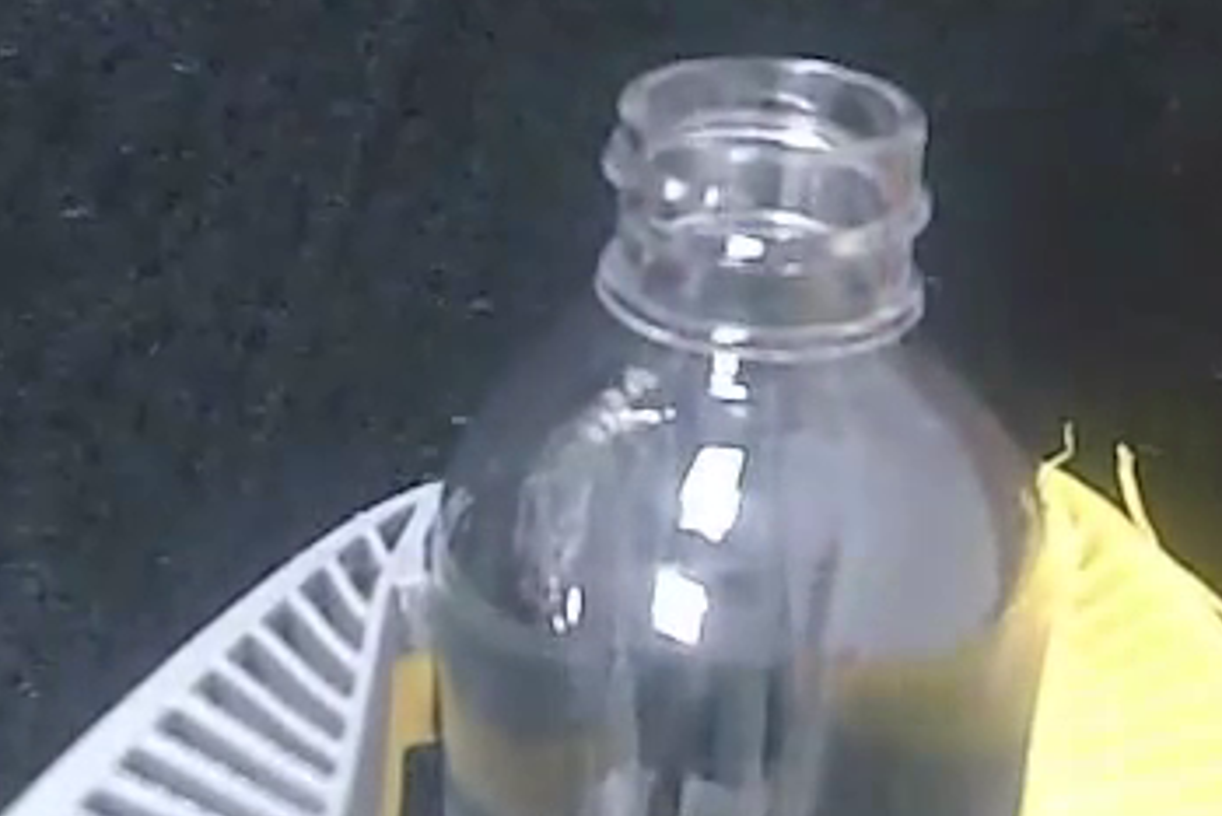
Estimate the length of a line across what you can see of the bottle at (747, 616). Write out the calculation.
Actual size ≈ 4.1 cm
Opposite edges: (428, 616), (1034, 616)
Apparent size = 1034 − 428 = 606 px
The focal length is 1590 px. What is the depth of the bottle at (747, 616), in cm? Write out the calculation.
Distance = focal length × actual size / apparent size = 1590 × 4.1 / 606 = 10.8 cm
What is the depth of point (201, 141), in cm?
17.5
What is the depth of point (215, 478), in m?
0.168
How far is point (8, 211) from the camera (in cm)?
17.2
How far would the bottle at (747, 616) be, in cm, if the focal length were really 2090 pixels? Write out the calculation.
Distance = focal length × actual size / apparent size = 2090 × 4.1 / 606 = 14.1 cm
